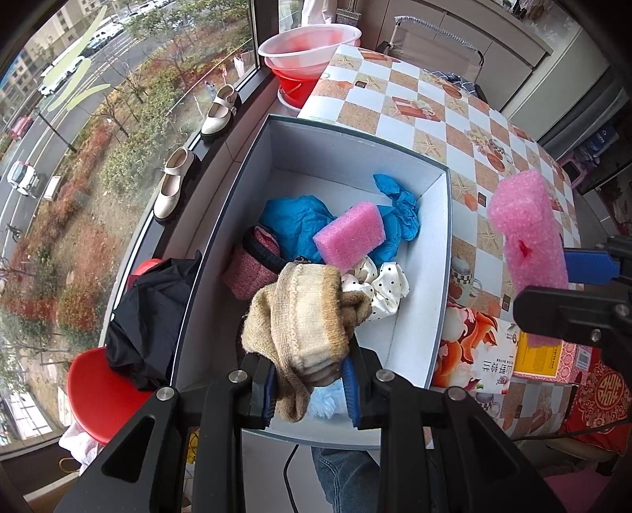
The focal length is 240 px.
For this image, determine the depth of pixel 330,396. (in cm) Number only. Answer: 20.2
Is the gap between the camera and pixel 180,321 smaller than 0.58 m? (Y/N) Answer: Y.
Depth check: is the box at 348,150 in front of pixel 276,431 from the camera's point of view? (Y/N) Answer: N.
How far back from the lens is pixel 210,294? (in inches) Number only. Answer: 7.8
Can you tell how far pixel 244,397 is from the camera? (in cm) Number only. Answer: 7.2
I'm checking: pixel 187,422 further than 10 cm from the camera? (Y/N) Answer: N.
